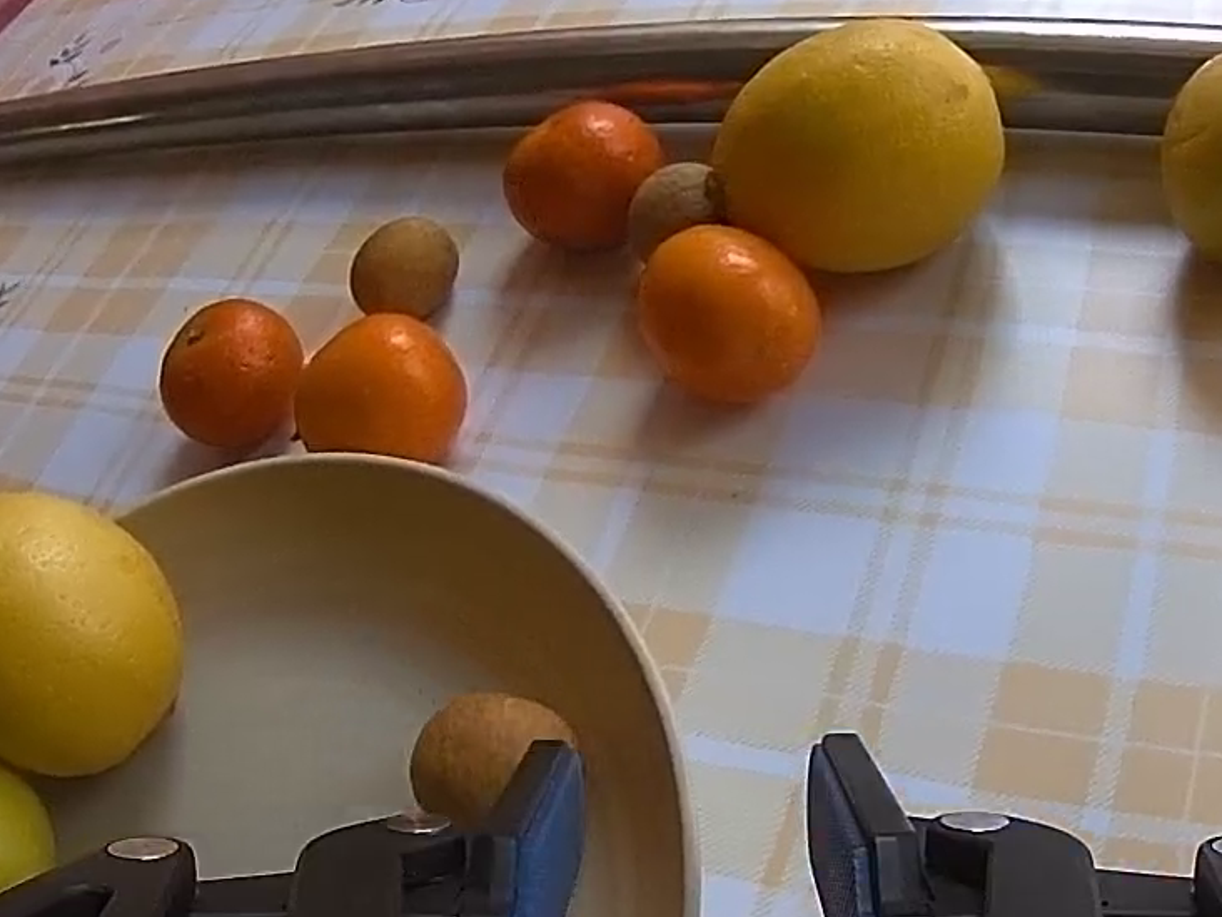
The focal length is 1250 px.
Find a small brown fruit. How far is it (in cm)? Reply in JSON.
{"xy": [409, 268], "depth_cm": 30.5}
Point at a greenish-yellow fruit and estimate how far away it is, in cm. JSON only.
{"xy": [47, 622], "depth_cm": 21.7}
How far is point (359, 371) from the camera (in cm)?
26.6
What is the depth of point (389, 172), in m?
0.365
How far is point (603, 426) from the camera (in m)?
0.278
